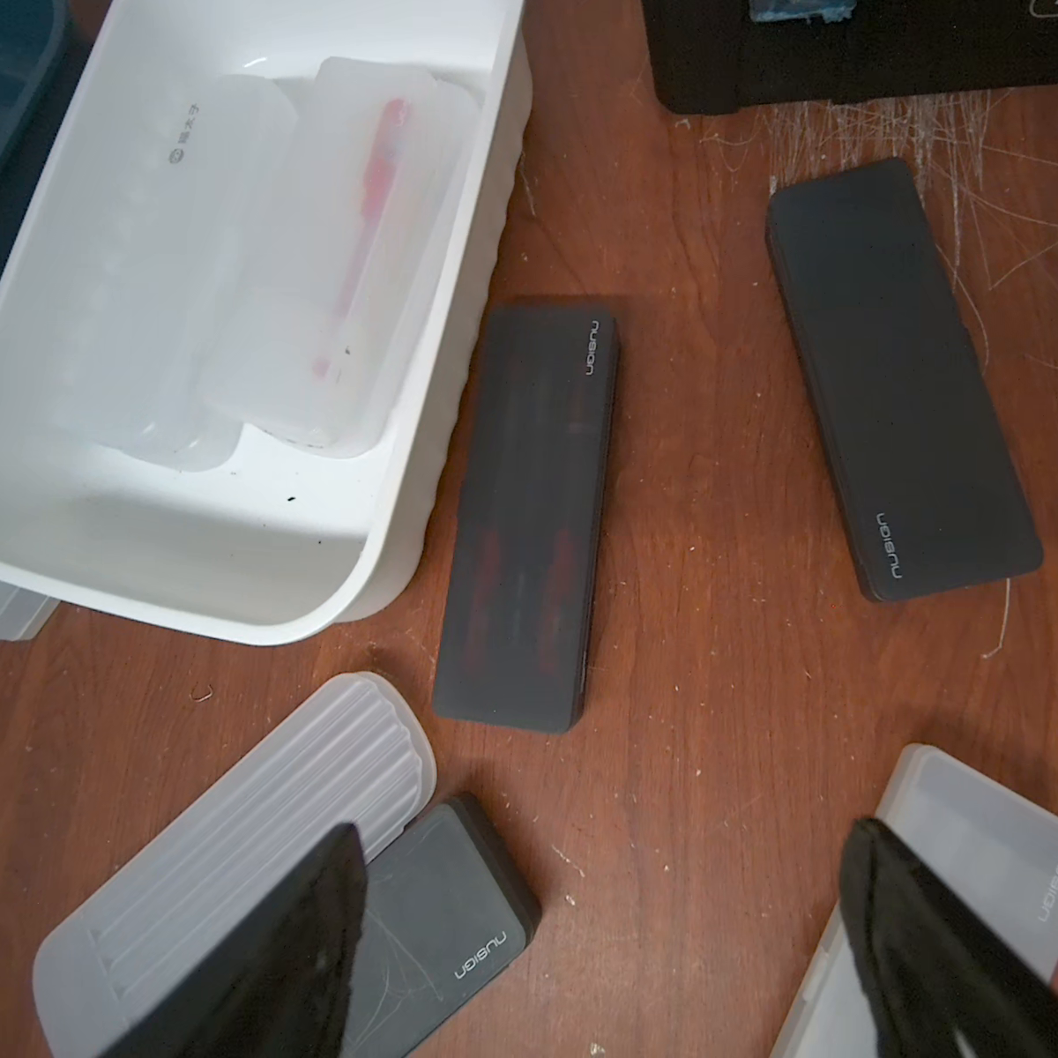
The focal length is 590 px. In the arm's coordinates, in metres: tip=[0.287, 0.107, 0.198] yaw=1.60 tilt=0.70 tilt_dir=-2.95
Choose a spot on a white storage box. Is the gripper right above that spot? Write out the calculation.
White storage box: pixel (157, 549)
Going straight down, the gripper lands at: (665, 733)
Offset right in the image ≈ -0.272 m
Offset up in the image ≈ 0.083 m
Image right, in the arm's axes = (cos(yaw), sin(yaw)) = (cos(1.60), sin(1.60)) = (-0.029, 1.000)
Image up, in the arm's axes = (-sin(yaw), cos(yaw)) = (-1.000, -0.029)
Move = offset right · image right + offset up · image up = -0.272 · (-0.029, 1.000) + 0.083 · (-1.000, -0.029) = (-0.075, -0.274) m
New position = tip + move = (0.287, 0.107) + (-0.075, -0.274) = (0.212, -0.167) m
Length of the move = √((-0.075)² + (-0.274)²) = 0.284 m
Lined up (within 0.02 m)? 0.284 ≥ 0.02, so no
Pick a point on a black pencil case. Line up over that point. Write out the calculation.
Black pencil case: pixel (525, 520)
Going straight down, the gripper lands at: (665, 733)
Offset right in the image ≈ -0.065 m
Offset up in the image ≈ 0.092 m
Image right, in the arm's axes = (cos(yaw), sin(yaw)) = (cos(1.60), sin(1.60)) = (-0.029, 1.000)
Image up, in the arm's axes = (-sin(yaw), cos(yaw)) = (-1.000, -0.029)
Move = offset right · image right + offset up · image up = -0.065 · (-0.029, 1.000) + 0.092 · (-1.000, -0.029) = (-0.090, -0.068) m
New position = tip + move = (0.287, 0.107) + (-0.090, -0.068) = (0.197, 0.039) m
Length of the move = √((-0.090)² + (-0.068)²) = 0.113 m
Lined up already (within 0.02 m)? 0.113 ≥ 0.02, so no
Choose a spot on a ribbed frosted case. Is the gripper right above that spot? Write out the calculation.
Ribbed frosted case: pixel (233, 871)
Going straight down, the gripper lands at: (665, 733)
Offset right in the image ≈ -0.206 m
Offset up in the image ≈ -0.063 m
Image right, in the arm's axes = (cos(yaw), sin(yaw)) = (cos(1.60), sin(1.60)) = (-0.029, 1.000)
Image up, in the arm's axes = (-sin(yaw), cos(yaw)) = (-1.000, -0.029)
Move = offset right · image right + offset up · image up = -0.206 · (-0.029, 1.000) + (-0.063) · (-1.000, -0.029) = (0.069, -0.204) m
New position = tip + move = (0.287, 0.107) + (0.069, -0.204) = (0.356, -0.097) m
Length of the move = √(0.069² + (-0.204)²) = 0.215 m
Lined up (within 0.02 m)? 0.215 ≥ 0.02, so no
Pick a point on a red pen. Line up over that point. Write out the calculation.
Red pen: pixel (379, 182)
Going straight down, the gripper lands at: (665, 733)
Offset right in the image ≈ -0.142 m
Offset up in the image ≈ 0.254 m
Image right, in the arm's axes = (cos(yaw), sin(yaw)) = (cos(1.60), sin(1.60)) = (-0.029, 1.000)
Image up, in the arm's axes = (-sin(yaw), cos(yaw)) = (-1.000, -0.029)
Move = offset right · image right + offset up · image up = -0.142 · (-0.029, 1.000) + 0.254 · (-1.000, -0.029) = (-0.250, -0.149) m
New position = tip + move = (0.287, 0.107) + (-0.250, -0.149) = (0.037, -0.042) m
Length of the move = √((-0.250)² + (-0.149)²) = 0.291 m
Lined up already (within 0.02 m)? 0.291 ≥ 0.02, so no
